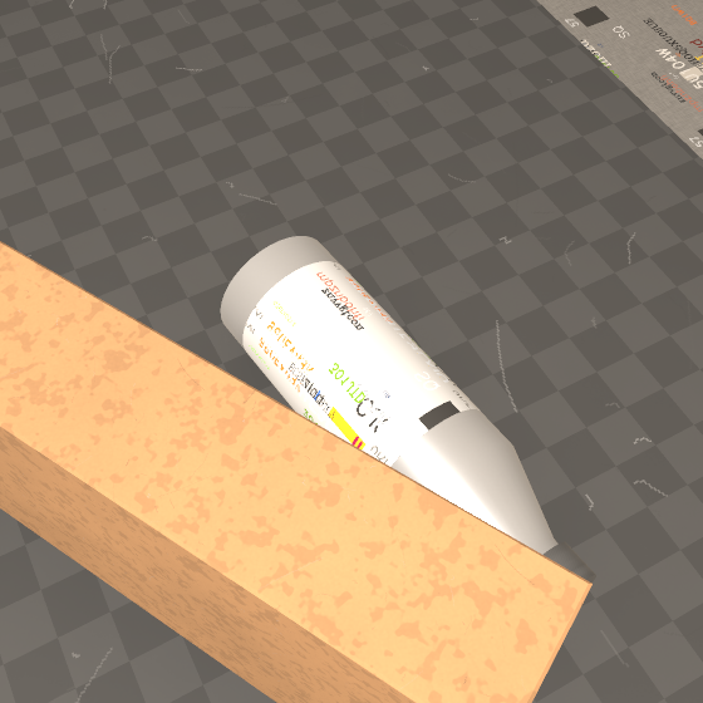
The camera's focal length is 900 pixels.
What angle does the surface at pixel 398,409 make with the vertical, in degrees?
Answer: 78
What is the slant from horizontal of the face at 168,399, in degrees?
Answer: 0
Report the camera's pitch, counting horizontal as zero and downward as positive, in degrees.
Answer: 57
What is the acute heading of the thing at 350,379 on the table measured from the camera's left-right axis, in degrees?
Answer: 53
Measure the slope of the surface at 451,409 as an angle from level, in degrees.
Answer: 23
